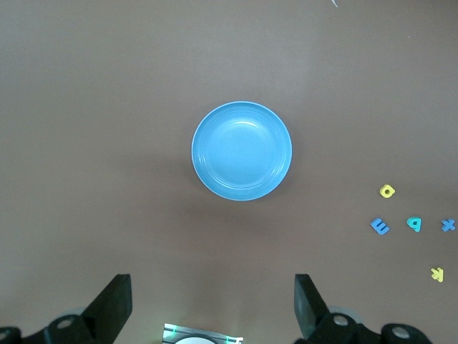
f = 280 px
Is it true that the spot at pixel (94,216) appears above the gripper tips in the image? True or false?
True.
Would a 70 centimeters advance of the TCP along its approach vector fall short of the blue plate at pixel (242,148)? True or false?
false
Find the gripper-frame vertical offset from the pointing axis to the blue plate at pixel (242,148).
8.0 centimeters up in the tool frame.
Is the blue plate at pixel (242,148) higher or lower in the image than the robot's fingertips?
In the image, the blue plate at pixel (242,148) appears higher than the robot's fingertips.
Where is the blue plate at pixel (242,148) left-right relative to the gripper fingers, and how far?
My estimate is 3.2 centimeters to the right.
